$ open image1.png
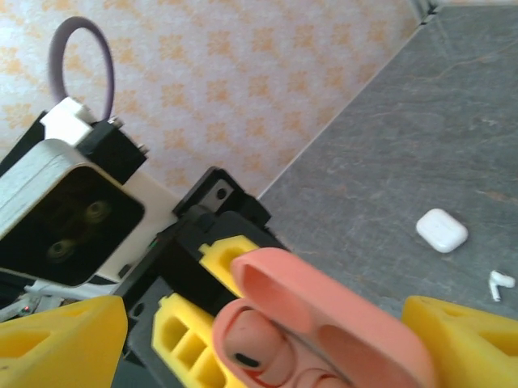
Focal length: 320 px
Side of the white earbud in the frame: right.
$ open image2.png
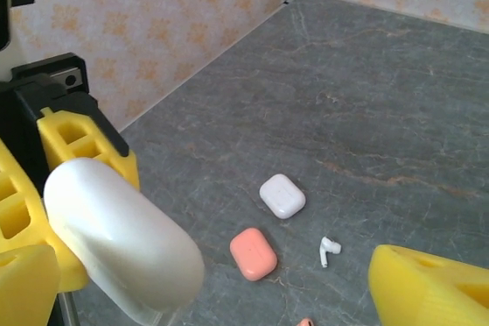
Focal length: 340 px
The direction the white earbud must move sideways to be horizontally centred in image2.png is left.
